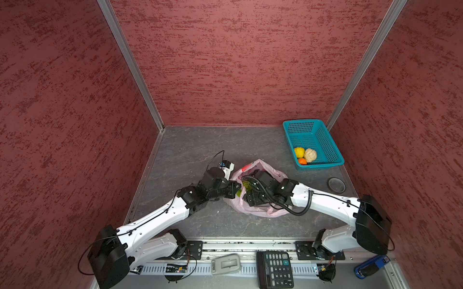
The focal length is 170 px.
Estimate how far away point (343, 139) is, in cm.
111.9
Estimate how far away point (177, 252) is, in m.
0.654
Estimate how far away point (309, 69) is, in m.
0.946
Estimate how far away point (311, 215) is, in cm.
86.0
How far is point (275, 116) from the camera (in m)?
1.209
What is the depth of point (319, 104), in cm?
112.3
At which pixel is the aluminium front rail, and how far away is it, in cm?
(247, 250), 76.8 cm
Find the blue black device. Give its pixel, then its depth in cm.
(372, 264), 69.4 cm
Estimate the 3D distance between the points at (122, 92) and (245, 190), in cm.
76.1
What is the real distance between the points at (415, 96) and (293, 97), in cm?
54.2
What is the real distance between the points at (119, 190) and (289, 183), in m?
0.782
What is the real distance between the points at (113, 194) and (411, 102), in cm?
130.7
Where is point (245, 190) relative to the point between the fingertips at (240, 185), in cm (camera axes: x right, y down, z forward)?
2.3, 1.5, -3.8
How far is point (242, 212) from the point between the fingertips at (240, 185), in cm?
11.3
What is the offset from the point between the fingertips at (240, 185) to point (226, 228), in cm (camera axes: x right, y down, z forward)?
-6.3, 21.2, 4.1
